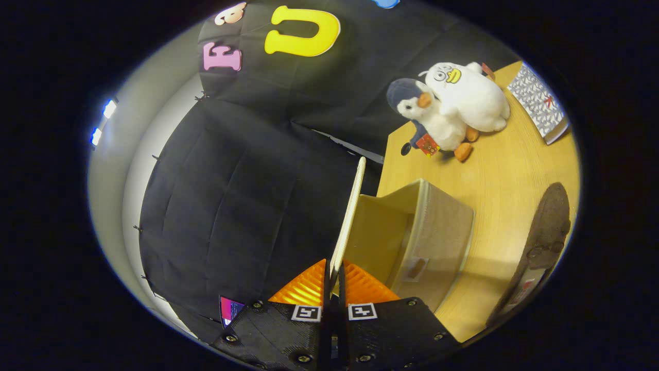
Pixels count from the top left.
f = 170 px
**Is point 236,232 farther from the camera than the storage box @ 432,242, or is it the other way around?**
point 236,232

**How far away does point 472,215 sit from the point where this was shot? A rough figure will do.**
23 cm

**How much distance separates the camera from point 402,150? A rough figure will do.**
58 cm

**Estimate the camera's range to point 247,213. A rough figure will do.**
82 cm

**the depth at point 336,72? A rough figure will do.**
51 cm

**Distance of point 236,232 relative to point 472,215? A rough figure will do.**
99 cm

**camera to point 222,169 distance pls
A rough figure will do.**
81 cm

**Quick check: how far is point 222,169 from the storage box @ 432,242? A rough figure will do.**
102 cm

